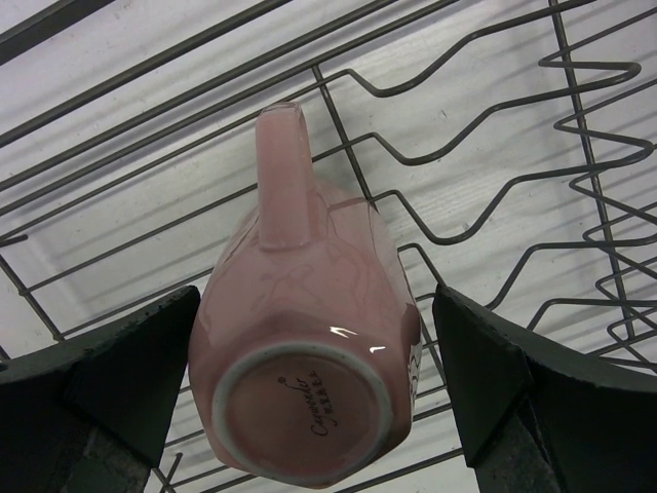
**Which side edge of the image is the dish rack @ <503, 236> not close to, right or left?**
left

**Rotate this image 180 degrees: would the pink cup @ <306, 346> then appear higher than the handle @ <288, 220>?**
yes

